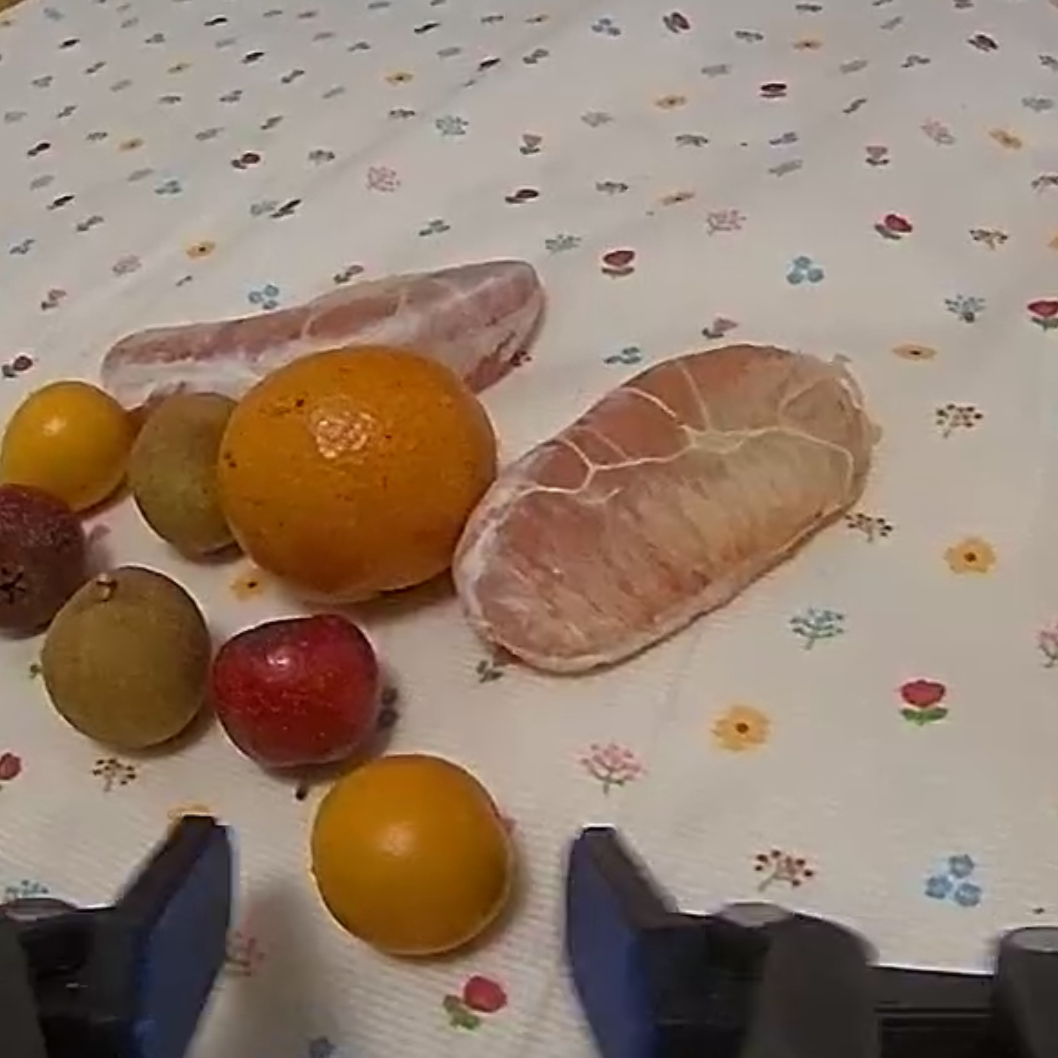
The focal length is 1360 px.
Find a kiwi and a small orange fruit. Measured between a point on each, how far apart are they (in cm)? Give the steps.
Kiwi: pixel (129, 651), depth ~ 20.4 cm
Small orange fruit: pixel (351, 471), depth ~ 20.4 cm
Offset across the image ~ 4.3 cm
Depth offset = 20.4 - 20.4 = 0.0 cm
Total distance = sqrt(offset across the image**2 + depth offset**2) = sqrt(4.3**2 + 0.0**2) = 4.3 cm
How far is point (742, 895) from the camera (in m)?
0.168
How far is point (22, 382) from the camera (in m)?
0.305
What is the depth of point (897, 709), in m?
0.179
